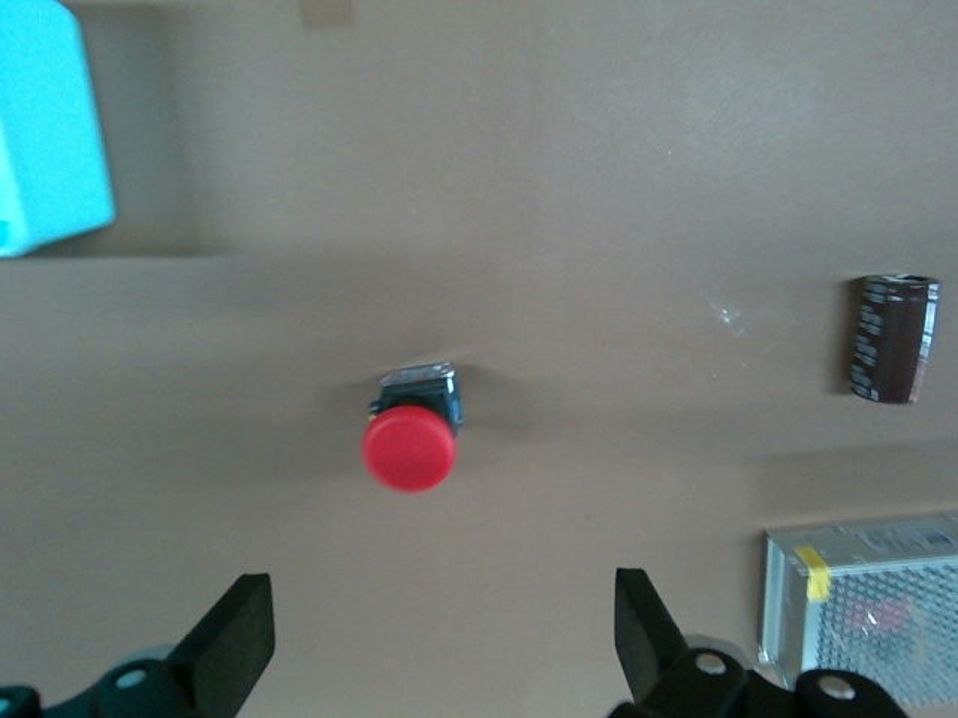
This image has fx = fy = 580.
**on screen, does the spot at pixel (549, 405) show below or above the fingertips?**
Above.

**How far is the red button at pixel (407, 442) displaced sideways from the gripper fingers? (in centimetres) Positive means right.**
-2.1

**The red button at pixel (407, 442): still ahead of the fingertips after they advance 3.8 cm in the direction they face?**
Yes.

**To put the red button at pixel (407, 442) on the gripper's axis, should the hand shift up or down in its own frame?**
up

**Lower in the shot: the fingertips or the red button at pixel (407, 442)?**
The fingertips.

